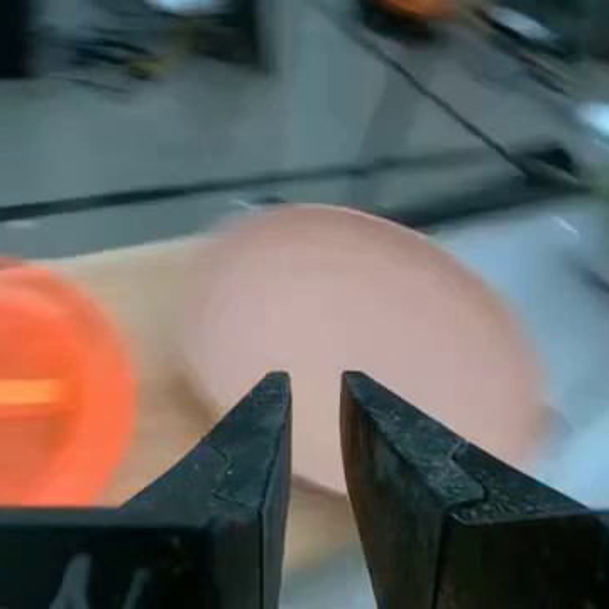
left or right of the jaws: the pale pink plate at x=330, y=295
right
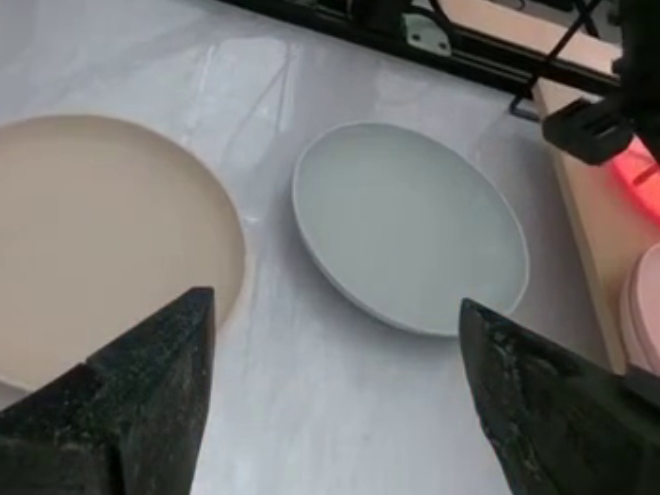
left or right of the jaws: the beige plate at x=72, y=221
left
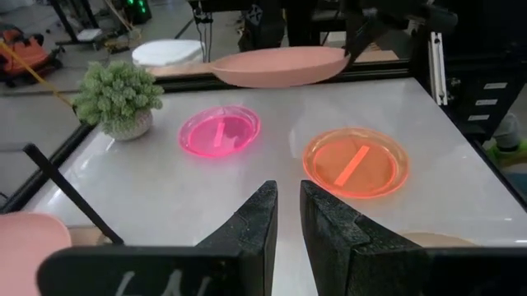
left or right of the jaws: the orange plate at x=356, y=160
right
